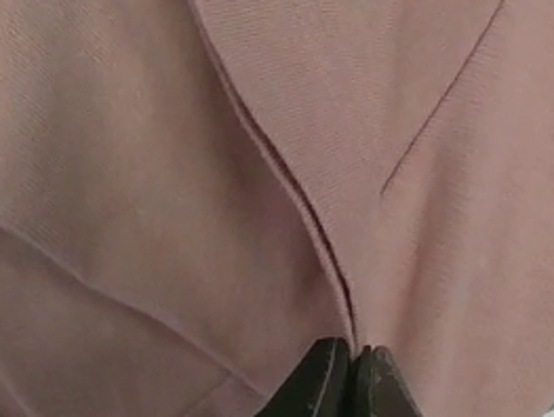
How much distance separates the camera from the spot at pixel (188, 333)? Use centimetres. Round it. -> Roughly 17 centimetres from the viewpoint.
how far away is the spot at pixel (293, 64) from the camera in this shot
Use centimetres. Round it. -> That's 16 centimetres.
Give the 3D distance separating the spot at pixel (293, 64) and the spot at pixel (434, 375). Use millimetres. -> Straight line: 74 millimetres.
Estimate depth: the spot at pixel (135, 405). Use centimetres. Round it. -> 17 centimetres.
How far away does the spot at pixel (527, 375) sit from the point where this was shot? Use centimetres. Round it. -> The camera is 18 centimetres from the spot at pixel (527, 375).
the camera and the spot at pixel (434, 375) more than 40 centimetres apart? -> No.
